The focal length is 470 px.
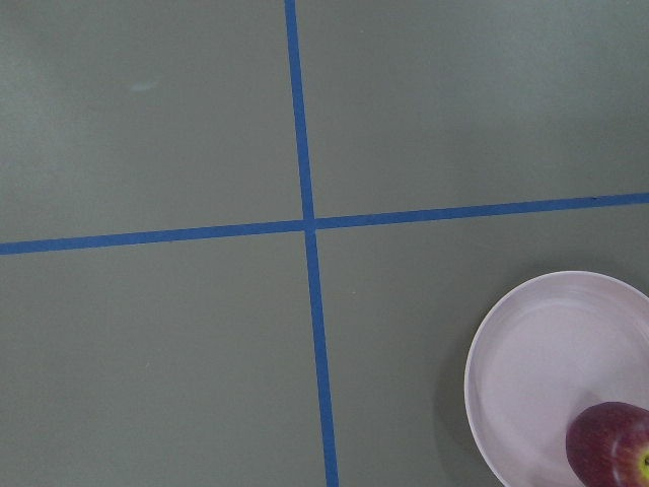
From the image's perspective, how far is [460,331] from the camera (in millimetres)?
420

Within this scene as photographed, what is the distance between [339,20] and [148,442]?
1.398 ft

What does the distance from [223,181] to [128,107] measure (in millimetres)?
116

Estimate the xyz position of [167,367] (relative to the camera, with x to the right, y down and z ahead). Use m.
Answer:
(-0.135, 0.105, 0.405)

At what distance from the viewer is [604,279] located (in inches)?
15.97

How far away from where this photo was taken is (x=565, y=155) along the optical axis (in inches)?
17.75

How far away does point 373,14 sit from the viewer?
467 millimetres

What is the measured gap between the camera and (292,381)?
40.7 centimetres

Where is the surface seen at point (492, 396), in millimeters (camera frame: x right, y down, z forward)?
(145, 131, 408)

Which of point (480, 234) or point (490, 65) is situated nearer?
point (480, 234)

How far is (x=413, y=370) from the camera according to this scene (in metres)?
0.413

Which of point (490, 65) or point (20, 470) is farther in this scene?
point (490, 65)

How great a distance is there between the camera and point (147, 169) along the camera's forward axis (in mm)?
433

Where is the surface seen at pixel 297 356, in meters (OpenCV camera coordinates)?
(-0.023, 0.097, 0.411)

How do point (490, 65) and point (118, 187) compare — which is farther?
point (490, 65)

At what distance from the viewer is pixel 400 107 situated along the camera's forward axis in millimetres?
453

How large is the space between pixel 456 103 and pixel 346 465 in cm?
34.5

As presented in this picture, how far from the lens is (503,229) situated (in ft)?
1.433

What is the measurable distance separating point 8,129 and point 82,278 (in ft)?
0.523

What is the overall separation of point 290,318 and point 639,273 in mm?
324

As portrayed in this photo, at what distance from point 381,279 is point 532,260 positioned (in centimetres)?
14.1
